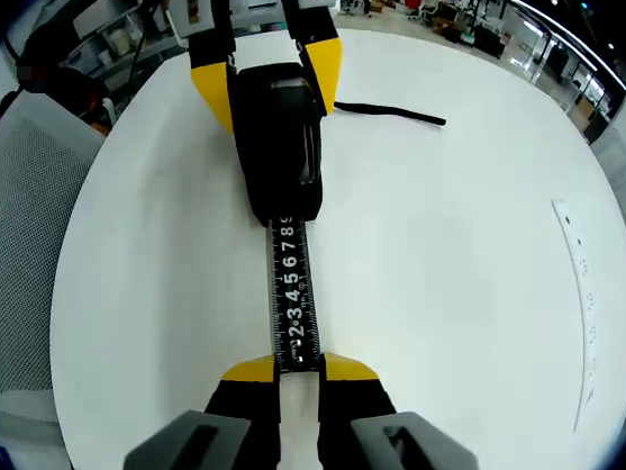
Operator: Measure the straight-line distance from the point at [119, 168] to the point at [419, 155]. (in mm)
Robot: Roughly 308 mm.
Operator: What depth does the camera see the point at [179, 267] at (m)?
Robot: Depth: 0.145 m.
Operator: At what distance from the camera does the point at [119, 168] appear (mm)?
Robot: I'd say 193 mm.
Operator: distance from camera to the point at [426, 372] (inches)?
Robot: Its depth is about 4.5 in.
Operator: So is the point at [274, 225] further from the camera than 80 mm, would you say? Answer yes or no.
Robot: Yes
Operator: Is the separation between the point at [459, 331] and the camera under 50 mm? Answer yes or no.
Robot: No
